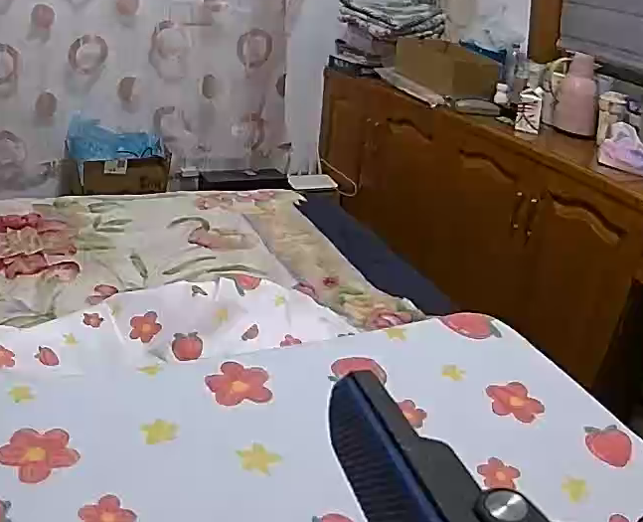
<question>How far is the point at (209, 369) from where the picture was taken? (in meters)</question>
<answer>Close to 0.467 m.</answer>
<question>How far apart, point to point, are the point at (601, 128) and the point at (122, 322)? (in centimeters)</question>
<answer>About 136.6 cm, straight-line.</answer>
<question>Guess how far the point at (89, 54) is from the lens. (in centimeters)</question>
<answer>It's roughly 185.2 cm from the lens.</answer>
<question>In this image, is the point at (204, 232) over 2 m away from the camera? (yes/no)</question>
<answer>No.</answer>
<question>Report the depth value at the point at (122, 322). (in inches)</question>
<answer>It's about 34.6 in away.</answer>
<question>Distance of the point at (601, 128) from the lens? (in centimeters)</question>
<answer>156.4 cm or so.</answer>
